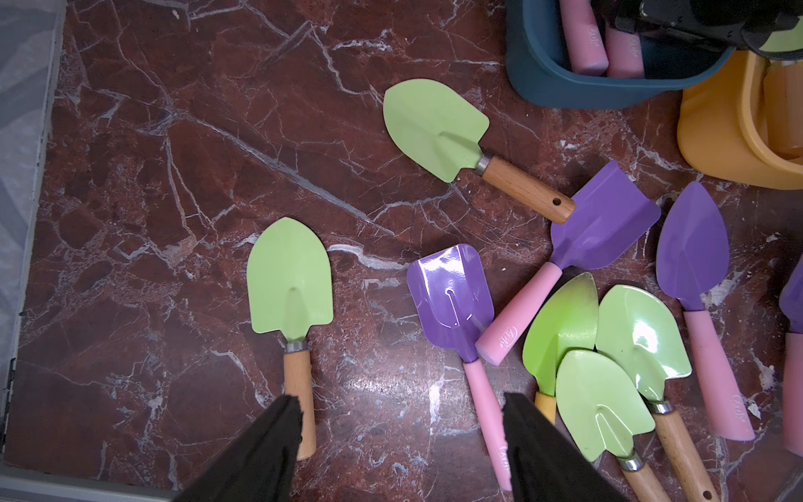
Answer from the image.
Viewing this image upside down (turned, not mirrored), which side of the green shovel at 288,272 is the top shovel at 436,126 on, right or left?
Left
To increase the gap between the green shovel at 288,272 and the top shovel at 436,126 by moving only the green shovel at 288,272, do I sweep it right or left in the image?
Left
